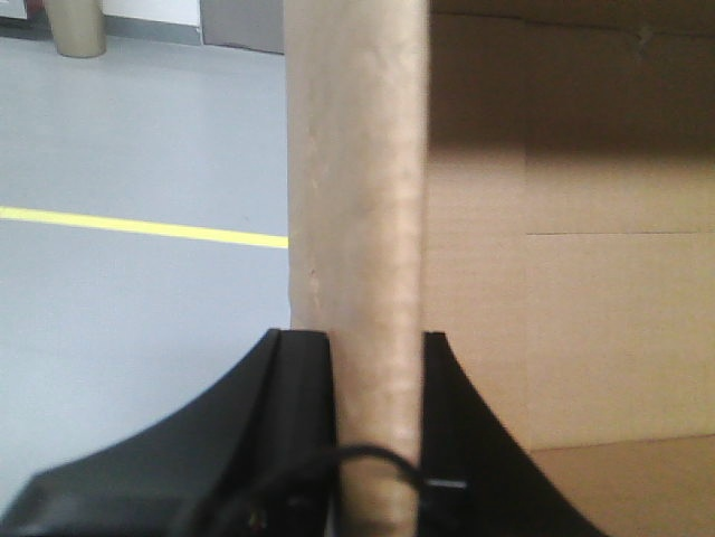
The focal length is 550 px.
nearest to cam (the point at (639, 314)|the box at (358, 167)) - the box at (358, 167)
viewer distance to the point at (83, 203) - 1.617 m
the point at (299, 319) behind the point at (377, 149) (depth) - 0.074 m
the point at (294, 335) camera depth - 0.113 m
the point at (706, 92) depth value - 0.339 m
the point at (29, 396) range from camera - 1.088 m
